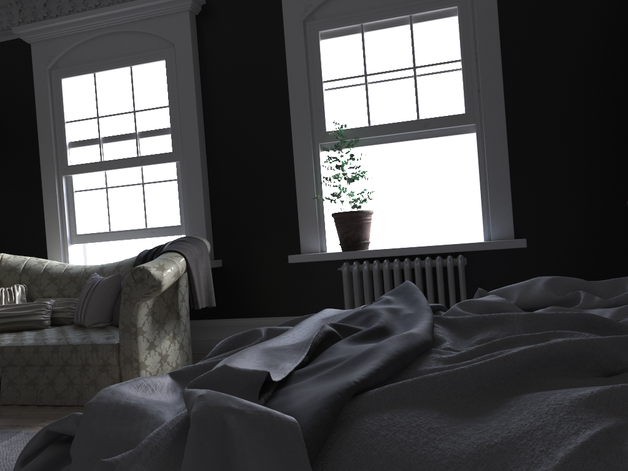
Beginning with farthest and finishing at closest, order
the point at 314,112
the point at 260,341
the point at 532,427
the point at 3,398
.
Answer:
the point at 314,112, the point at 3,398, the point at 260,341, the point at 532,427

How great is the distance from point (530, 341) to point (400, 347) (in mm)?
395

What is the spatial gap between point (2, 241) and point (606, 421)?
647 cm

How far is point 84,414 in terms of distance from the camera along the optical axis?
1036mm

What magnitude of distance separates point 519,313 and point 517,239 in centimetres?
287

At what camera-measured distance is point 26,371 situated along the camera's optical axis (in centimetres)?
396

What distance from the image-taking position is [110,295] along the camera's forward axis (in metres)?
4.46

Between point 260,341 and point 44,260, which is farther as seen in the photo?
point 44,260

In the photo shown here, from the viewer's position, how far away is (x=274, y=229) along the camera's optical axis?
517 centimetres

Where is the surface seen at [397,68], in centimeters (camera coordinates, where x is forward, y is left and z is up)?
(475, -73, 155)

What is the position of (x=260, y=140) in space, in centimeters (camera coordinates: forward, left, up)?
(519, 51, 101)

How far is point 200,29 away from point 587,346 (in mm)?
5022

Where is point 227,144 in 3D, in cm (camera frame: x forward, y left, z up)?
(528, 84, 99)

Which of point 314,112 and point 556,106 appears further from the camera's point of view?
point 314,112

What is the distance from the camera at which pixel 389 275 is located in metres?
4.54

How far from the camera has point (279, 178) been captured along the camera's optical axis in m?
5.15

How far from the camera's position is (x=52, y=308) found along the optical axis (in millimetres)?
4714

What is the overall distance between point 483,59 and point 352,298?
2.30 m

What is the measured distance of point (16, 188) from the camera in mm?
5960

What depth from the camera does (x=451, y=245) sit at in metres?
4.46

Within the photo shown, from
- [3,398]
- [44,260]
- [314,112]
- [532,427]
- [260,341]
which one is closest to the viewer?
[532,427]

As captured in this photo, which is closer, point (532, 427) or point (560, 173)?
point (532, 427)

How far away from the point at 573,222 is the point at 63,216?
16.1 ft
